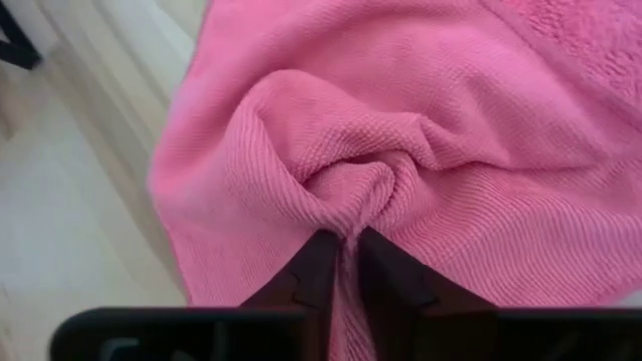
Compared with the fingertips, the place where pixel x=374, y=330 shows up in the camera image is lower.
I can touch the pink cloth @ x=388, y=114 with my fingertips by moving 1.7 centimeters to the right, 3.6 centimeters up and 3.1 centimeters forward.
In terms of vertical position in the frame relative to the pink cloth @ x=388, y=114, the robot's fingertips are further down.
